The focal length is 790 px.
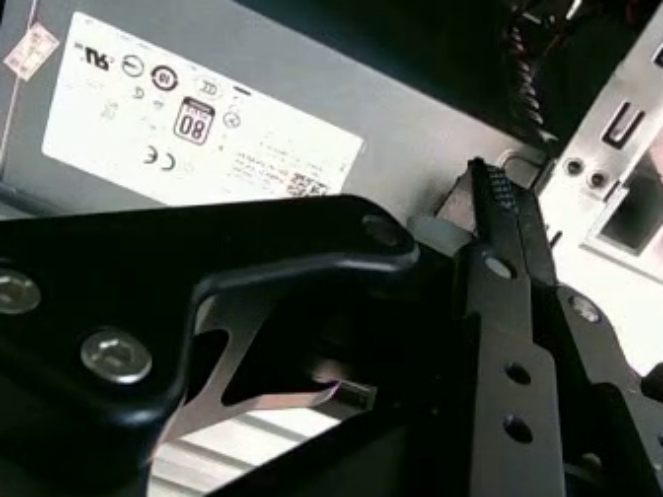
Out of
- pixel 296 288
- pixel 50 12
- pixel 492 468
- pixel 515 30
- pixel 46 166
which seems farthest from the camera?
pixel 515 30

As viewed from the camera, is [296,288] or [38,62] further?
[38,62]

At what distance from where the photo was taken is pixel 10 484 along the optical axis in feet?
0.248

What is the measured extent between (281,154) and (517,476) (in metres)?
0.149

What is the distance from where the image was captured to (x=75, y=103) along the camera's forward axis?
0.214 metres

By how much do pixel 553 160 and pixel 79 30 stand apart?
0.401ft

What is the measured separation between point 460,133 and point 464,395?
12.6cm

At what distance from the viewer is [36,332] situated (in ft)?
0.262

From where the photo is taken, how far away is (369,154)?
8.24 inches

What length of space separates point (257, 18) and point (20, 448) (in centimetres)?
14.0

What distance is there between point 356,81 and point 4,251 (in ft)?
0.414

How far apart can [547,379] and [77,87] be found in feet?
0.520

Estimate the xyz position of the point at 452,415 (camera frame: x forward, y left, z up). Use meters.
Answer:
(0.086, -0.014, -0.019)

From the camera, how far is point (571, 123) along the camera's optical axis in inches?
8.27

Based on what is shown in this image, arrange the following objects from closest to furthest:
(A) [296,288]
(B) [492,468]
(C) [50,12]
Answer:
(B) [492,468] < (A) [296,288] < (C) [50,12]

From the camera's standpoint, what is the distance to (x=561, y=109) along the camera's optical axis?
0.723ft

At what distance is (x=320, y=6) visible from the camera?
21.9 centimetres

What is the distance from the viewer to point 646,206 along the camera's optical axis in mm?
344

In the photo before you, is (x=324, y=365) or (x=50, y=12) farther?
(x=50, y=12)

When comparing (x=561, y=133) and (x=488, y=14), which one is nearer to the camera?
(x=561, y=133)

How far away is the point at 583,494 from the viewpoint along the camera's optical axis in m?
0.089

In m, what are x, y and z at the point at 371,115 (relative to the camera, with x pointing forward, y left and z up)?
(0.204, -0.011, 0.034)

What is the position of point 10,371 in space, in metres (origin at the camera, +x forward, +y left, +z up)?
(0.076, 0.029, -0.011)
